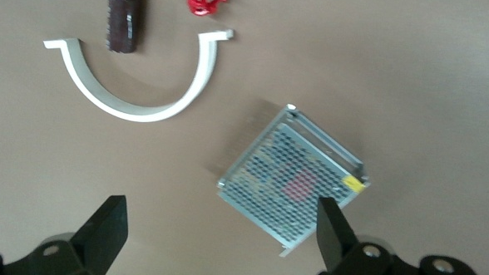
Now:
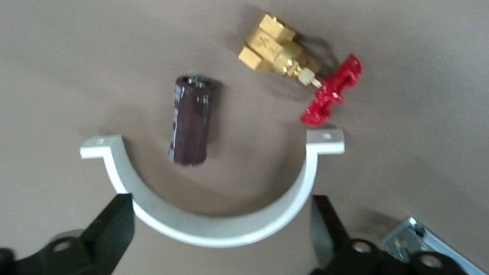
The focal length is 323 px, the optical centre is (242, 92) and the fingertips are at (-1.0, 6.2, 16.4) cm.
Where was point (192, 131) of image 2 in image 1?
[121, 24]
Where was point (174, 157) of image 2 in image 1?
[109, 46]
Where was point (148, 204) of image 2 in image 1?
[95, 90]
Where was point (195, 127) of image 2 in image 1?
[123, 21]
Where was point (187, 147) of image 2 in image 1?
[117, 37]
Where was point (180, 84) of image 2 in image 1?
out of view
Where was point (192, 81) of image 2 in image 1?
out of view
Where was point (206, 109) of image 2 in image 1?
[132, 8]
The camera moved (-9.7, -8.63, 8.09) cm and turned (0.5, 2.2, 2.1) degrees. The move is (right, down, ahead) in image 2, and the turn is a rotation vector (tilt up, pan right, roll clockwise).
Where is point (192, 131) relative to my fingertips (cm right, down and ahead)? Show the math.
Match in image 1: (121, 24)
Lens distortion: small
Without the rotation = (121, 24) rotated by (-0.5, -2.2, -2.1) degrees = (104, 31)
Shift in y = 31 - 131 = -100 px
Pixels from centre = 31 - 92 = -61 px
Depth = (focal length * move down - pixels from centre * move ahead) / shift = (323 * (-8.63) - (-61) * 8.09) / (-100) = (-2787.49 - (-493.49)) / (-100) = -2294 / (-100) = 22.9 cm
Right of the camera = (x - centre x) * depth / focal length = (192 - 242) * 22.9 / 323 = -3.5 cm
Down from the camera = (y - centre y) * depth / focal length = (131 - 92) * 22.9 / 323 = 2.8 cm
From the fingertips = (right, down, depth) - fingertips = (-3.5, 2.8, 22.9) - (-1.0, 6.2, 16.4) = (-2.5, -3.4, 6.5) cm
Between the fingers? no
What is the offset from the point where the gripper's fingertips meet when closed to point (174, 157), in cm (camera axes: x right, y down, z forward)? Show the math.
Match in image 1: (109, 46)
Lens distortion: small
Without the rotation = (109, 46) rotated by (-0.5, -2.2, -2.1) degrees = (93, 53)
Shift in y = 53 - 157 = -104 px
Pixels from centre = 53 - 92 = -39 px
Depth = (focal length * move down - pixels from centre * move ahead) / shift = (323 * (-8.63) - (-39) * 8.09) / (-104) = (-2787.49 - (-315.51)) / (-104) = -2471.98 / (-104) = 23.8 cm
Right of the camera = (x - centre x) * depth / focal length = (174 - 242) * 23.8 / 323 = -5.0 cm
Down from the camera = (y - centre y) * depth / focal length = (157 - 92) * 23.8 / 323 = 4.8 cm
From the fingertips = (right, down, depth) - fingertips = (-5.0, 4.8, 23.8) - (-1.0, 6.2, 16.4) = (-4.0, -1.4, 7.4) cm
Between the fingers? no
